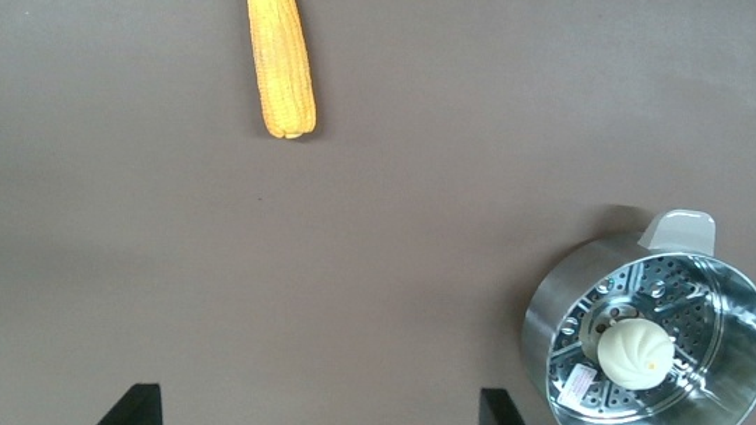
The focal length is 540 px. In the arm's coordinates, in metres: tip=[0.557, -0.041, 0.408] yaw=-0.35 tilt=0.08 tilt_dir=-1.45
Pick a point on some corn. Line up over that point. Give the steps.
Corn: pixel (275, 27)
Where the gripper would land: (331, 186)
Offset right in the image ≈ -0.046 m
Offset up in the image ≈ 0.155 m
Image right, in the arm's axes = (cos(yaw), sin(yaw)) = (cos(-0.35), sin(-0.35)) = (0.939, -0.343)
Image up, in the arm's axes = (-sin(yaw), cos(yaw)) = (0.343, 0.939)
Move = offset right * image right + offset up * image up = -0.046 * (0.939, -0.343) + 0.155 * (0.343, 0.939) = (0.010, 0.161) m
New position = tip + move = (0.557, -0.041) + (0.010, 0.161) = (0.567, 0.120) m
Distance to move = sqrt(0.010^2 + 0.161^2) = 0.161 m
Lined up to begin with (within 0.02 m)? 0.161 >= 0.02, so no
